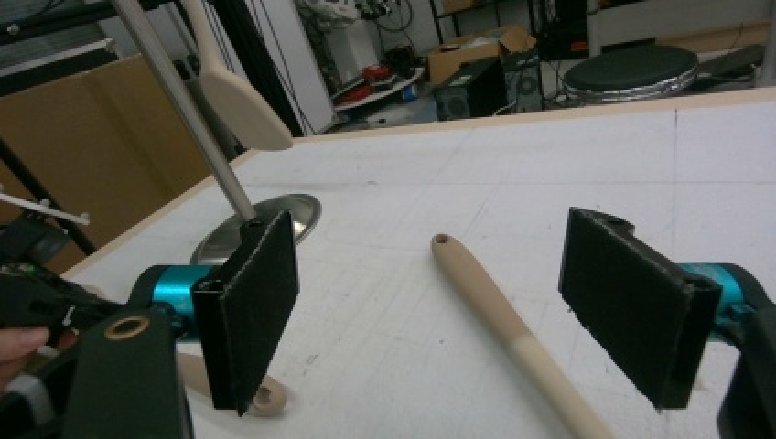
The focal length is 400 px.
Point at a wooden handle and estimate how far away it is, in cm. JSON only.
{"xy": [474, 286], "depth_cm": 23.6}
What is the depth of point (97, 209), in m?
1.803
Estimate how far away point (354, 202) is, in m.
0.415
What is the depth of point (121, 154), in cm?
183.1
